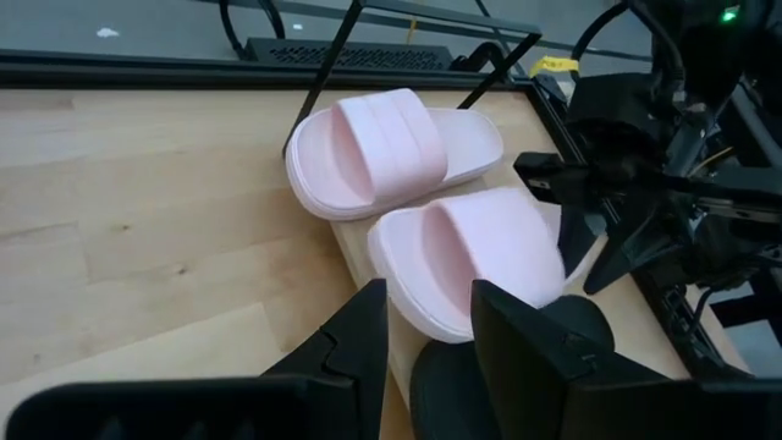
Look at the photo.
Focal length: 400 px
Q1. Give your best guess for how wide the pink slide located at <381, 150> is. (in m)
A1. Something like 0.093 m.

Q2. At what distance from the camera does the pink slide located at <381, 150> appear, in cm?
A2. 30.7 cm or so.

